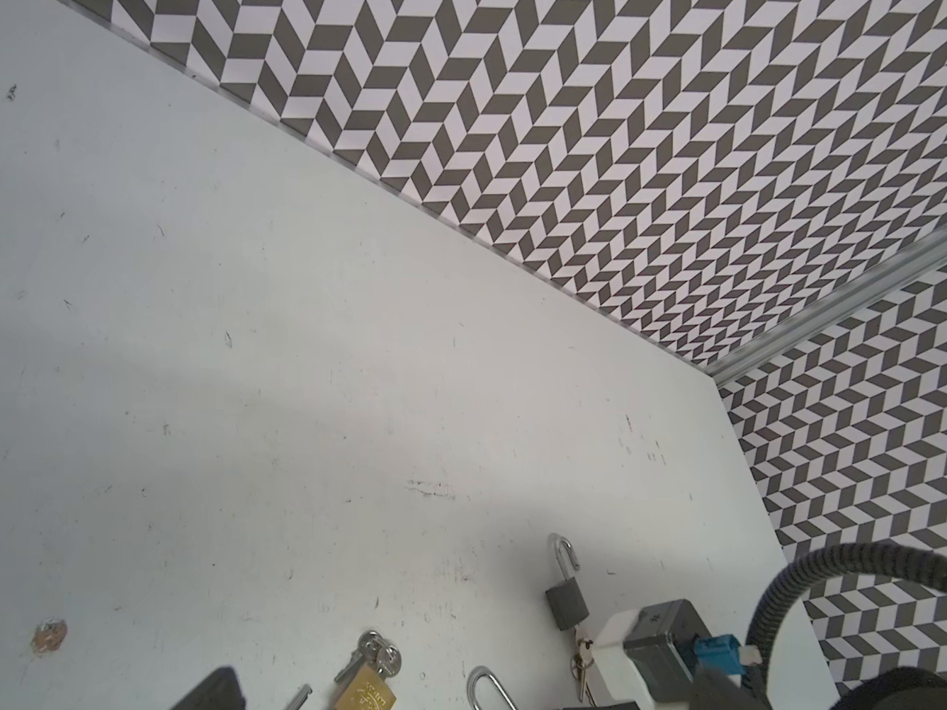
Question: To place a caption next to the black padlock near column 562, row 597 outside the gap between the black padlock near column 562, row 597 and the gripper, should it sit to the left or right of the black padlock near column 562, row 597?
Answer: Right.

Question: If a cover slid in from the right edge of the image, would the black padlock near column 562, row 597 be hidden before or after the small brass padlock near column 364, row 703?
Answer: Before.

